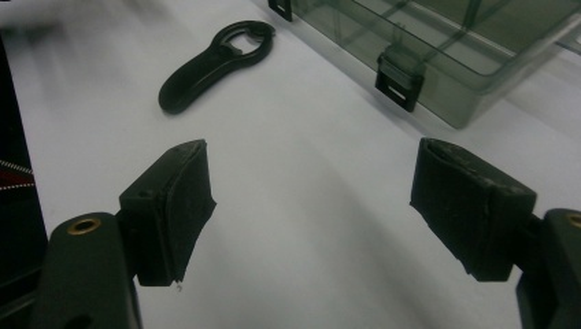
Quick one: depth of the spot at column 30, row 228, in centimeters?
18.9 cm.
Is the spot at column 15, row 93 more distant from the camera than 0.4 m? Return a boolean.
False
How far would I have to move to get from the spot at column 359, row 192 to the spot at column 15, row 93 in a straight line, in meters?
0.307 m.
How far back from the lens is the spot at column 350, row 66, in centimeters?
19.3 cm.
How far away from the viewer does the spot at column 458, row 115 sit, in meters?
0.149 m.
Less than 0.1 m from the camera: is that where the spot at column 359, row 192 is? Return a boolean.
False
